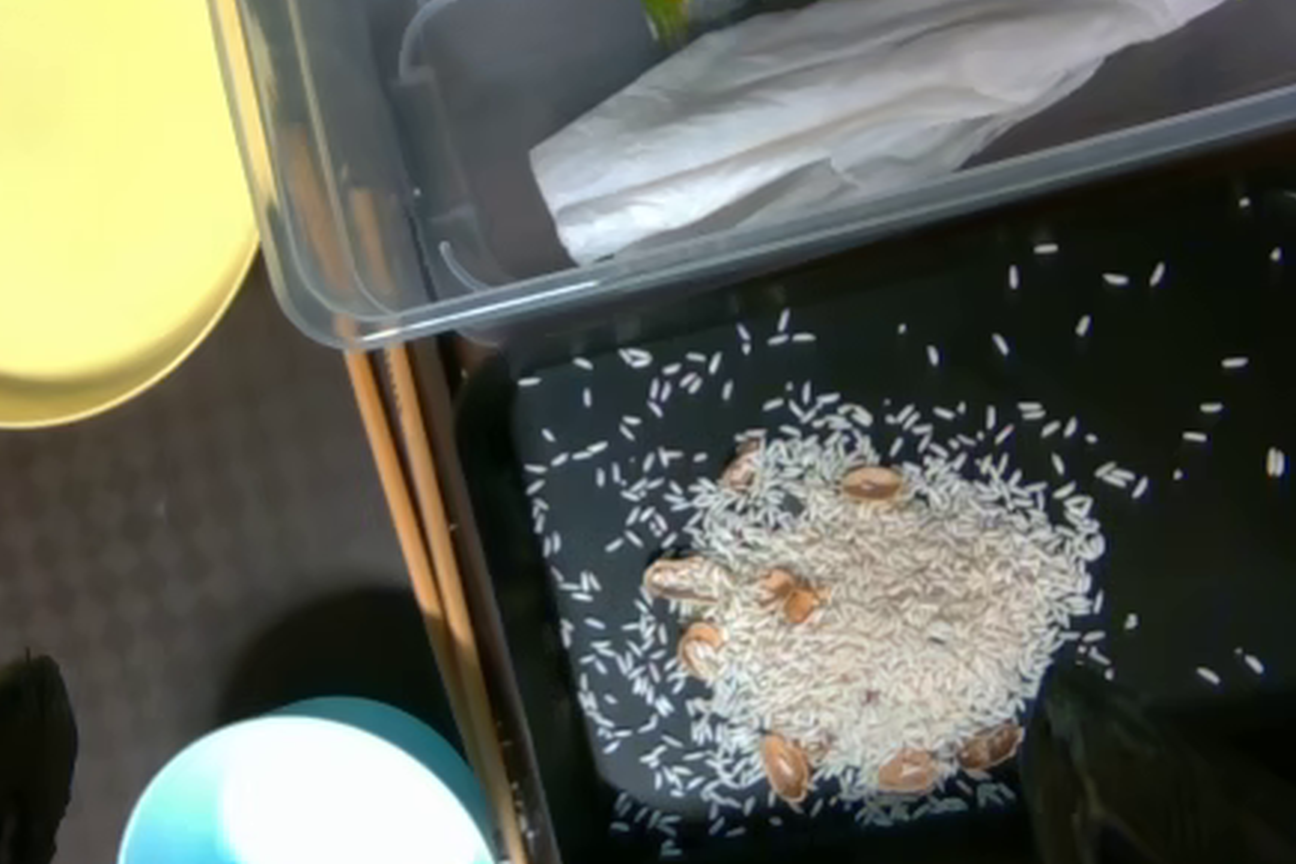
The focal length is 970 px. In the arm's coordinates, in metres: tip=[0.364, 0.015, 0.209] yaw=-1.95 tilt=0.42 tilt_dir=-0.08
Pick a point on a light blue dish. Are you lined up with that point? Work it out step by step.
Light blue dish: at (311, 823)
Where the gripper would land: (628, 484)
Error right in the image ≈ -0.106 m
Error up in the image ≈ -0.120 m
Image right, in the arm's axes = (cos(yaw), sin(yaw)) = (cos(-1.95), sin(-1.95)) = (-0.370, -0.929)
Image up, in the arm's axes = (-sin(yaw), cos(yaw)) = (0.929, -0.370)
Move = error right * image right + error up * image up = -0.106 * (-0.370, -0.929) + (-0.120) * (0.929, -0.370) = (-0.072, 0.143) m
Target = tip + move = (0.364, 0.015) + (-0.072, 0.143) = (0.292, 0.158) m
Length of the move = sqrt((-0.072)^2 + 0.143^2) = 0.160 m
Lined up (within 0.02 m)? 0.160 >= 0.02, so no
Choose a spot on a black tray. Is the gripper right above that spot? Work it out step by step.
Black tray: at (1243, 564)
Where the gripper would land: (628, 484)
Error right in the image ≈ 0.183 m
Error up in the image ≈ -0.020 m
Image right, in the arm's axes = (cos(yaw), sin(yaw)) = (cos(-1.95), sin(-1.95)) = (-0.370, -0.929)
Image up, in the arm's axes = (-sin(yaw), cos(yaw)) = (0.929, -0.370)
Move = error right * image right + error up * image up = 0.183 * (-0.370, -0.929) + (-0.020) * (0.929, -0.370) = (-0.086, -0.163) m
Target = tip + move = (0.364, 0.015) + (-0.086, -0.163) = (0.278, -0.148) m
Length of the move = sqrt((-0.086)^2 + (-0.163)^2) = 0.184 m
Lined up (within 0.02 m)? 0.184 >= 0.02, so no
